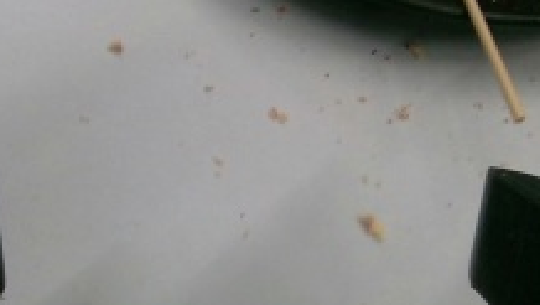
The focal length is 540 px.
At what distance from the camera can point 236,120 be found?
157mm

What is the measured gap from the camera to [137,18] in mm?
173

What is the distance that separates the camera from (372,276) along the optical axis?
0.454ft

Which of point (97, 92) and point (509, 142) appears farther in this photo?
point (509, 142)

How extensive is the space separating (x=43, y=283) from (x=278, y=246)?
58 mm

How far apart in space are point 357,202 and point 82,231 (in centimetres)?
7.3

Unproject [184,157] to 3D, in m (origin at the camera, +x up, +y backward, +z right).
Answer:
(-0.001, -0.146, -0.024)

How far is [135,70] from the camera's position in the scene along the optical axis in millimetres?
160

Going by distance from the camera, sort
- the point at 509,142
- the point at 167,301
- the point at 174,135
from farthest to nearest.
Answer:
the point at 509,142 → the point at 174,135 → the point at 167,301

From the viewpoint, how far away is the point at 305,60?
0.176 metres

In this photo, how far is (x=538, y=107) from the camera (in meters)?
0.184

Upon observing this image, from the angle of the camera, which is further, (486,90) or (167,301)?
(486,90)

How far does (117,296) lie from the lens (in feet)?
0.397

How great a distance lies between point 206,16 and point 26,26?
0.059 metres

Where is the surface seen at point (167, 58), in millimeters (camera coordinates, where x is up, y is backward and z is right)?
(29, -166, -32)

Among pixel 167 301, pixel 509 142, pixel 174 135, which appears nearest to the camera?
pixel 167 301

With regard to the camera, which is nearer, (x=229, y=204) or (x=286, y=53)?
(x=229, y=204)

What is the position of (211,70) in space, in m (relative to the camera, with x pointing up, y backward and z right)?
(0.025, -0.166, -0.019)

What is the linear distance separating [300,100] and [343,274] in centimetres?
5.5

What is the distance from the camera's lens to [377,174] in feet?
0.513

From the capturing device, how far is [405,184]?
15.7 centimetres

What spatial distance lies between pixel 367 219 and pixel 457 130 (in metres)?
0.045

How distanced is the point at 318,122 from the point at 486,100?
5.7cm
